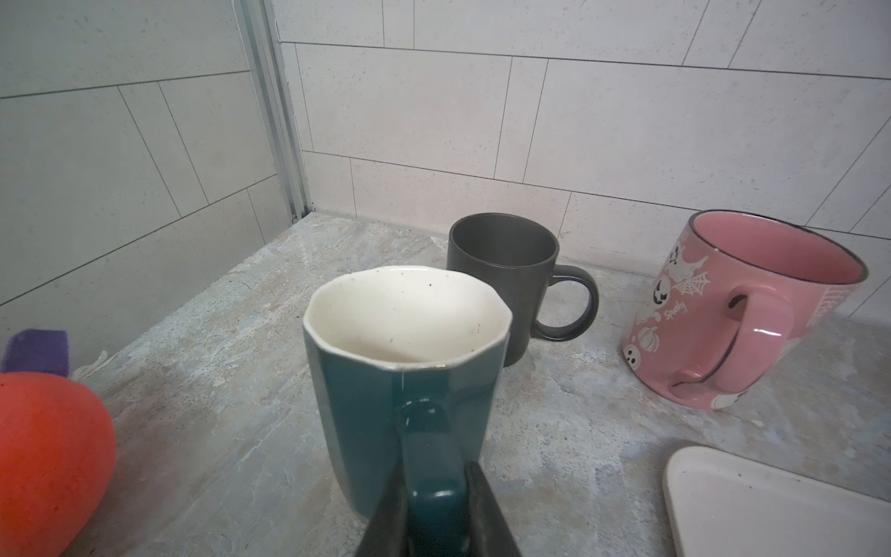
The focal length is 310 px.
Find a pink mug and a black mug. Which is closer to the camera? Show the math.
Pink mug: at (756, 277), depth ≈ 17.4 cm
Black mug: at (502, 248), depth ≈ 27.3 cm
Comparison: 17.4 < 27.3
Closer: pink mug
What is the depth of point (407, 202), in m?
0.464
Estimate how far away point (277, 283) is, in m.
0.334
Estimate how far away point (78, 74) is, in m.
0.243
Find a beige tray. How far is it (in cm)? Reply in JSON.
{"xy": [744, 507], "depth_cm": 18.3}
